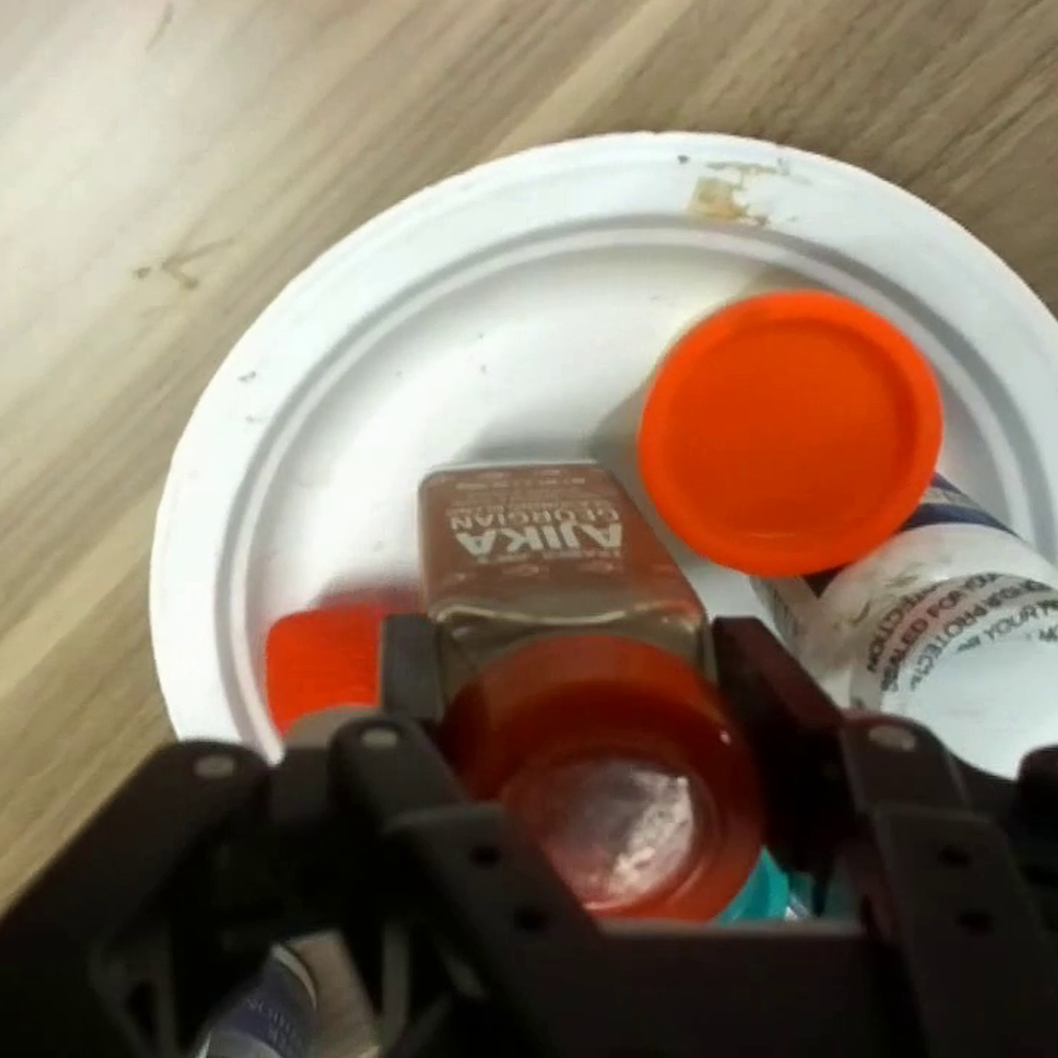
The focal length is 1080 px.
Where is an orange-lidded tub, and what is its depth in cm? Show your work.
Location: (791, 432)
Edges: (643, 403), (935, 465)
Apparent size = sqrt((935 - 643)^2 + (465 - 403)^2) = 299 px
Actual size ≈ 5.0 cm
Depth = focal length * actual size / apparent size = 1080 * 5.0 / 299 = 18.1 cm
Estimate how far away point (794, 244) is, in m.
0.214
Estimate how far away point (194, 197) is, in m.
0.238
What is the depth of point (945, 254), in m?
0.210
